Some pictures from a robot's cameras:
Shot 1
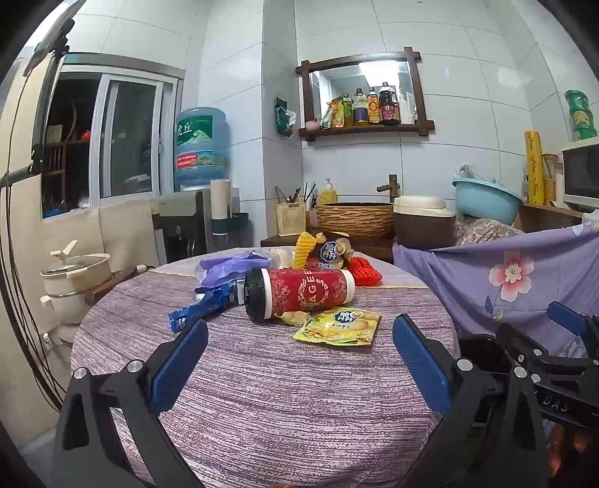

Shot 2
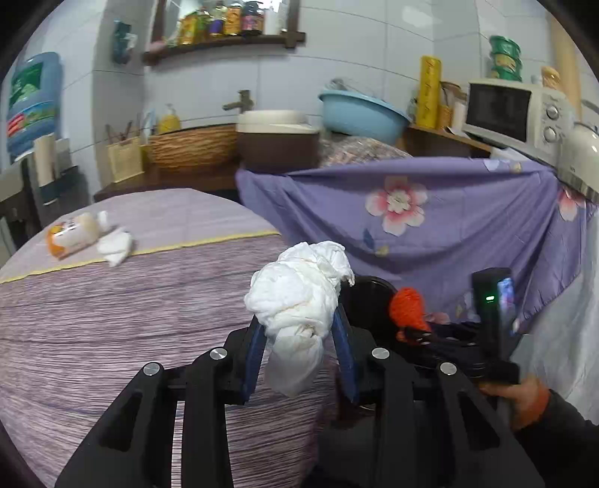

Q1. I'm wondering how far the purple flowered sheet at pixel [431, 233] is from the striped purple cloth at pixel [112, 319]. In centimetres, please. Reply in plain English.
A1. Between the striped purple cloth at pixel [112, 319] and the purple flowered sheet at pixel [431, 233], the distance is 63.7 centimetres.

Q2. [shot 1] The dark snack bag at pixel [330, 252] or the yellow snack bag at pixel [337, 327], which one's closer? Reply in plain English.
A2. Of the two, the yellow snack bag at pixel [337, 327] and the dark snack bag at pixel [330, 252], the one nearest the camera is the yellow snack bag.

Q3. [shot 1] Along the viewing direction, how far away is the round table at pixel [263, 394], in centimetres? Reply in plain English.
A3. The round table at pixel [263, 394] sits 21.1 centimetres from the camera.

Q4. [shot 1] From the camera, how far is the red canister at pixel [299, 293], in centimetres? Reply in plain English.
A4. The camera's distance to the red canister at pixel [299, 293] comes out to 35.0 centimetres.

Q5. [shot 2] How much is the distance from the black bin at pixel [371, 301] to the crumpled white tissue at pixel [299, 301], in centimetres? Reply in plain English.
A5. The real-world distance between the black bin at pixel [371, 301] and the crumpled white tissue at pixel [299, 301] is approximately 47.8 centimetres.

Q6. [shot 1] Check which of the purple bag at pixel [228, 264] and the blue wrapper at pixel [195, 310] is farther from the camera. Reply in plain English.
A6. When the purple bag at pixel [228, 264] and the blue wrapper at pixel [195, 310] are compared by camera distance, the farther is the purple bag.

